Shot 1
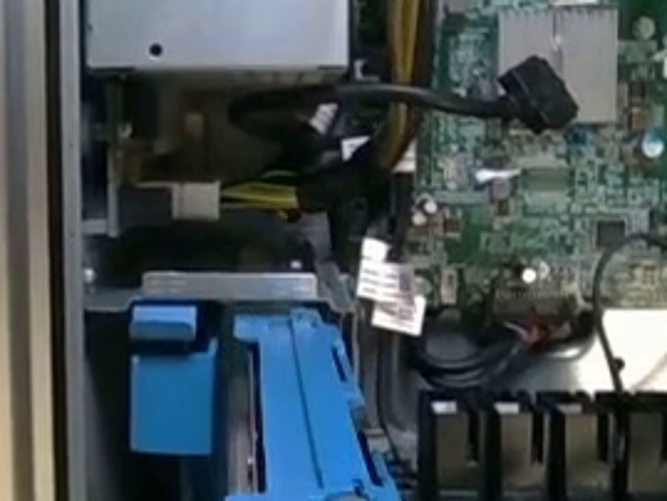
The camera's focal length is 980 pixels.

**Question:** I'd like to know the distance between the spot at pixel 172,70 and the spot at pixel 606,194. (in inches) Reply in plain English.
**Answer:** Measured point to point, the spot at pixel 172,70 and the spot at pixel 606,194 are 8.5 inches apart.

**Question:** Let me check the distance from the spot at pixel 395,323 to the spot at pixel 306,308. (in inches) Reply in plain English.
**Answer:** The estimated distance from the spot at pixel 306,308 to the spot at pixel 395,323 is 3.3 inches.

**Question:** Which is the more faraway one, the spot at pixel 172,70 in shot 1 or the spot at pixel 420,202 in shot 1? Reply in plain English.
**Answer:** Between the spot at pixel 172,70 in shot 1 and the spot at pixel 420,202 in shot 1, the greater distance from the camera belongs to the spot at pixel 420,202 in shot 1.

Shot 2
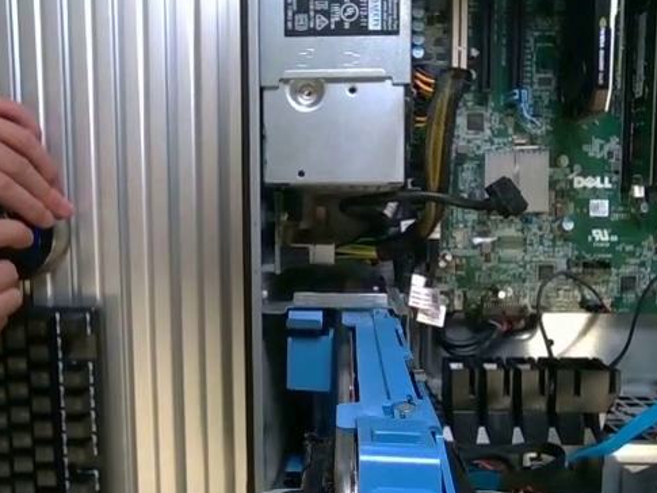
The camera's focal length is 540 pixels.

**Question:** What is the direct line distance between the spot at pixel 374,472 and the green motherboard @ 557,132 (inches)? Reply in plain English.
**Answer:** Measured in 3D, the distance from the spot at pixel 374,472 to the green motherboard @ 557,132 is 13.2 inches.

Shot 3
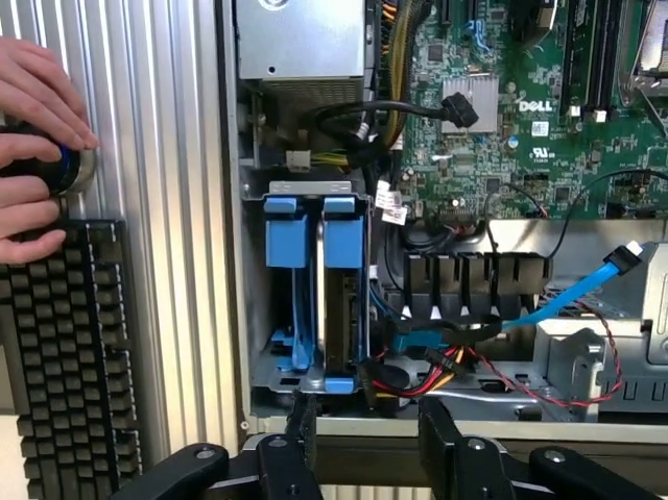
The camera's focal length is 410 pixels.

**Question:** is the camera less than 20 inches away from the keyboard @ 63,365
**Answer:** Yes

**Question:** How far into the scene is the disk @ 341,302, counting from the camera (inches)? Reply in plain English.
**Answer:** The photo places the disk @ 341,302 at a depth of 9.4 inches.

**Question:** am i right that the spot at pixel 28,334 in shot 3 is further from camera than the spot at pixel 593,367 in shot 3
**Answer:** Yes

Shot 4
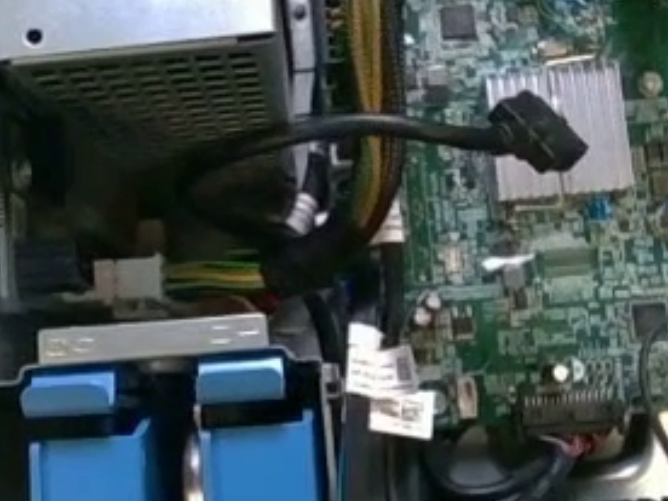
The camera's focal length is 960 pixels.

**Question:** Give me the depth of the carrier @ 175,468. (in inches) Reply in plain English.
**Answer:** The camera is separated from the carrier @ 175,468 by 7.5 inches.

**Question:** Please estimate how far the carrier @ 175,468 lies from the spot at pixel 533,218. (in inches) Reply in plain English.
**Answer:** Between the carrier @ 175,468 and the spot at pixel 533,218, the distance is 6.7 inches.

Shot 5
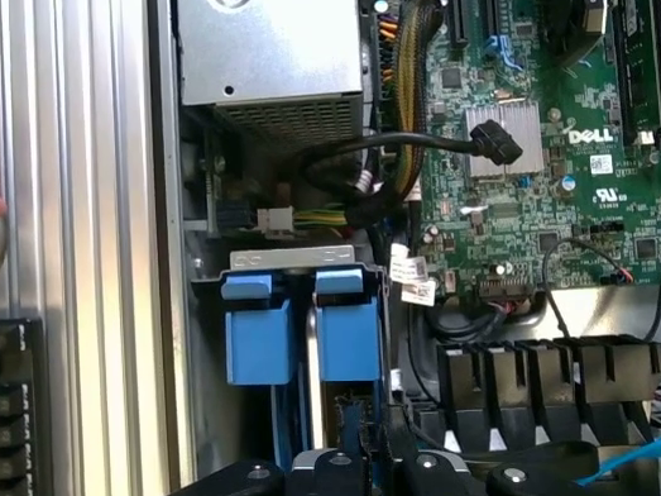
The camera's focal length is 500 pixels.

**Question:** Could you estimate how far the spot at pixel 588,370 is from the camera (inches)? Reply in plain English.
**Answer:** The distance between the lens and the spot at pixel 588,370 is 9.0 inches.

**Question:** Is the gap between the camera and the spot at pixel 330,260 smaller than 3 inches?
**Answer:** No

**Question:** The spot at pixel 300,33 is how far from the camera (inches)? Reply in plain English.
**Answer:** Looking through the camera, the spot at pixel 300,33 is about 6.5 inches away.

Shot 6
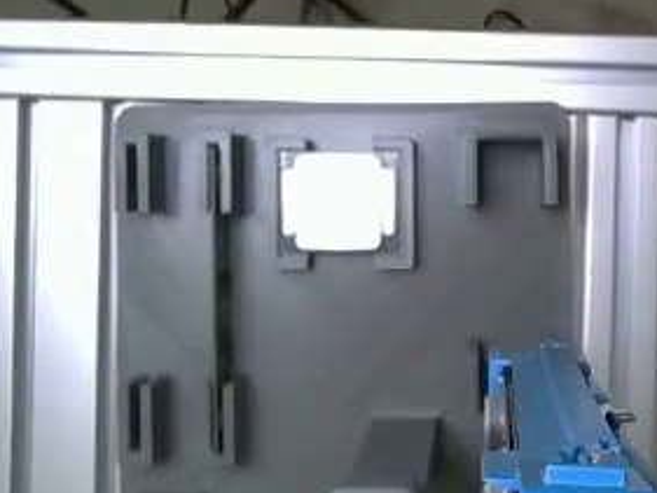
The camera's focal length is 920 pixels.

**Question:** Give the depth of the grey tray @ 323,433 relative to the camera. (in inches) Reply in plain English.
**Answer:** Seen from the camera, the grey tray @ 323,433 lies at a depth of 17.0 inches.

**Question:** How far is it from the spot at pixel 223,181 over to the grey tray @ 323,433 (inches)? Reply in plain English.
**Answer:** Between the spot at pixel 223,181 and the grey tray @ 323,433, the distance is 4.9 inches.

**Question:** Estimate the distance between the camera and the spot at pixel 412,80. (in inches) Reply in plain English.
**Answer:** The distance from the camera to the spot at pixel 412,80 is 16.6 inches.

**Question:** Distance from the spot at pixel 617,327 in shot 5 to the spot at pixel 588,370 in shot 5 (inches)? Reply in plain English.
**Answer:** Taking depth into account, the spot at pixel 588,370 in shot 5 and the spot at pixel 617,327 in shot 5 are 4.3 inches apart.

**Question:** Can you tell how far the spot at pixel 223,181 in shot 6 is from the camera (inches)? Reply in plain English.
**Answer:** In camera coordinates, the spot at pixel 223,181 in shot 6 has a depth of 16.2 inches.

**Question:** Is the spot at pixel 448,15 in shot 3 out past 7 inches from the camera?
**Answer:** Yes

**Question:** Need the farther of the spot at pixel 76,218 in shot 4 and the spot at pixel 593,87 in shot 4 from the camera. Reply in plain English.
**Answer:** Of the spot at pixel 76,218 in shot 4 and the spot at pixel 593,87 in shot 4, the more distant from the viewpoint is the spot at pixel 593,87 in shot 4.

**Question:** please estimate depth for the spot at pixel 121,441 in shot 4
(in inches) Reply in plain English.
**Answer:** The distance from the camera to the spot at pixel 121,441 in shot 4 is 6.9 inches.

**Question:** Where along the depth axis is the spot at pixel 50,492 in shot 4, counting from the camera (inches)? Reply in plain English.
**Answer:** The spot at pixel 50,492 in shot 4 sits 6.9 inches from the camera.

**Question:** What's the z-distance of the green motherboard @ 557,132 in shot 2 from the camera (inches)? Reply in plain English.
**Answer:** The distance between the lens and the green motherboard @ 557,132 in shot 2 is 14.7 inches.

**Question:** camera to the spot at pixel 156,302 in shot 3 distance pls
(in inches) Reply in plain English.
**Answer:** By my estimate, the spot at pixel 156,302 in shot 3 is 16.1 inches from the camera.

